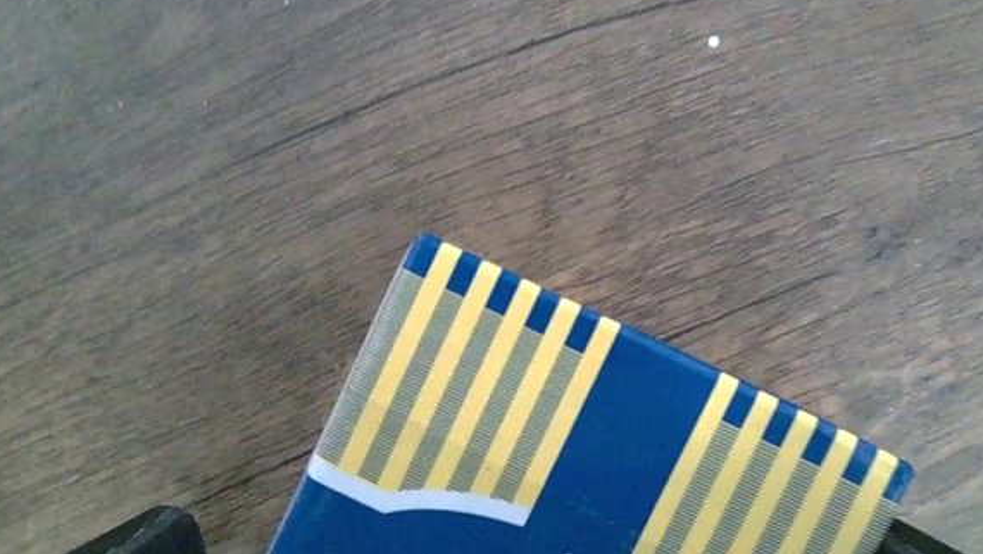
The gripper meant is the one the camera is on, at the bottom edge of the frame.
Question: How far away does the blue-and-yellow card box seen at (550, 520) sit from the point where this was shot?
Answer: 3 inches.

